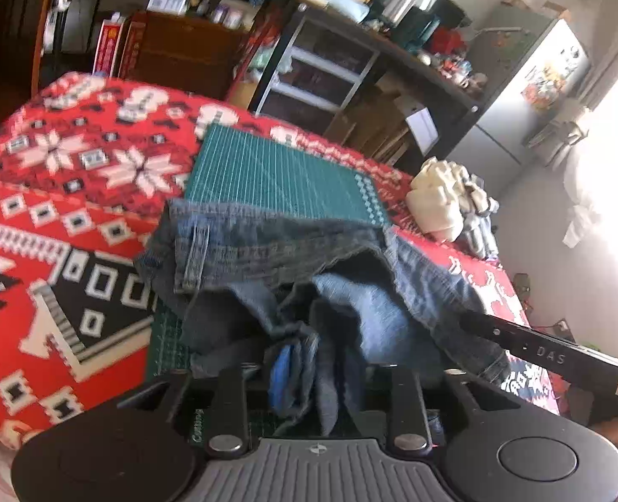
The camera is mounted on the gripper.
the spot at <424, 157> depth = 1551mm
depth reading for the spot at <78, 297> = 205mm
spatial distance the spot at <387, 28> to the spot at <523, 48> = 698mm
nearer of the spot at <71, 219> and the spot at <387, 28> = the spot at <71, 219>
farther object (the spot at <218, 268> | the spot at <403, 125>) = the spot at <403, 125>
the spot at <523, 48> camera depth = 1029mm
